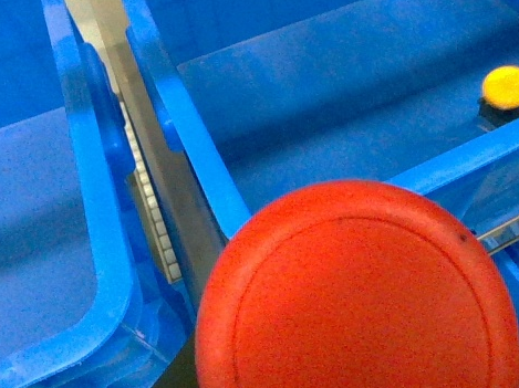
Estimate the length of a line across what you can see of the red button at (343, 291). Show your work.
Physical span ≈ 4.9 cm
Edges: (205, 291), (507, 291)
Span in pixels = 507 − 205 = 302 px
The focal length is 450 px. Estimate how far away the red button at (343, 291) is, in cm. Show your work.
Distance = focal length × physical span ÷ span in pixels = 450 × 4.9 ÷ 302 = 7.3 cm
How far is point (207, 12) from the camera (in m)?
0.454
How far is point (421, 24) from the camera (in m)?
0.522
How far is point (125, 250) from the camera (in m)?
0.195
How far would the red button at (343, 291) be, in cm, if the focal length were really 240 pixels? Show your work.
Distance = focal length × physical span ÷ span in pixels = 240 × 4.9 ÷ 302 = 3.9 cm
